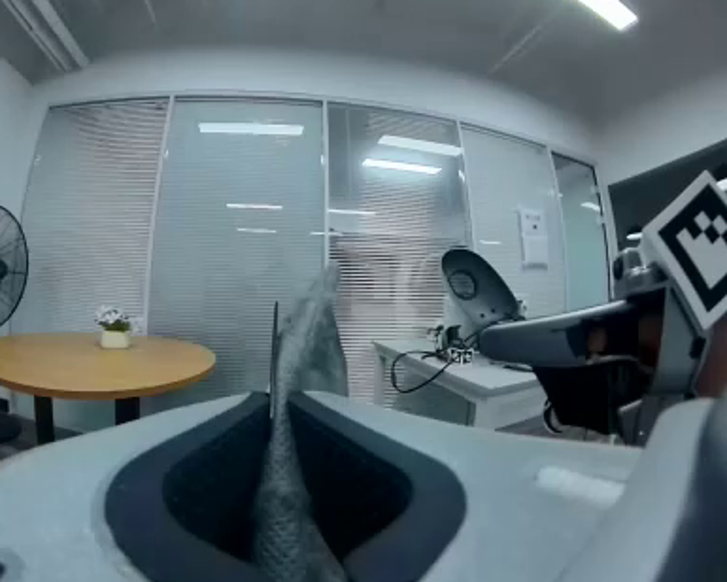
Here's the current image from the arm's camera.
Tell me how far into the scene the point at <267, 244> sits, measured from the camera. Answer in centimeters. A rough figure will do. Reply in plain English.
The camera is separated from the point at <267, 244> by 165 cm.

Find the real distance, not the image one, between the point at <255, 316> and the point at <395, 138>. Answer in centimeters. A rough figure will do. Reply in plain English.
From the point at <255, 316> to the point at <395, 138> it is 161 cm.

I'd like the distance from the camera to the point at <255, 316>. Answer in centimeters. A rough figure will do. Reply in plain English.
The camera is separated from the point at <255, 316> by 162 cm.

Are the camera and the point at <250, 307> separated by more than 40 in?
yes

